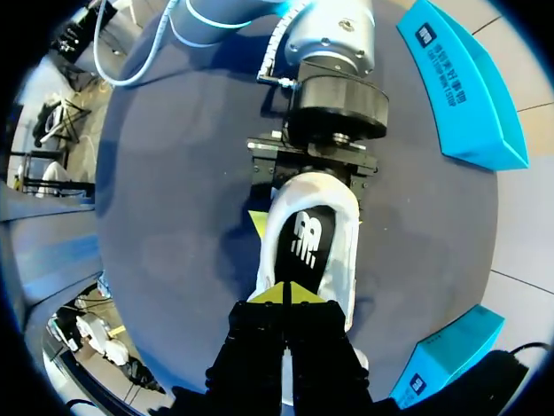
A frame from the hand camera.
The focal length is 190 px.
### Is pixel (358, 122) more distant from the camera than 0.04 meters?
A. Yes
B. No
A. Yes

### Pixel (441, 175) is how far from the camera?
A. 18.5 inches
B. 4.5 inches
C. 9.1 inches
C. 9.1 inches

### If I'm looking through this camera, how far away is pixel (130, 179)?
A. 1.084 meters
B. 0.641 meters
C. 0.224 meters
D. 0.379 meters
C. 0.224 meters

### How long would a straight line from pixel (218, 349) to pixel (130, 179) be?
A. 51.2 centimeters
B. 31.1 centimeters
B. 31.1 centimeters

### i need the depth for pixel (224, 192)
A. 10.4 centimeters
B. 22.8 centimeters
B. 22.8 centimeters

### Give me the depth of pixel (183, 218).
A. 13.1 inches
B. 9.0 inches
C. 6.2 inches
B. 9.0 inches

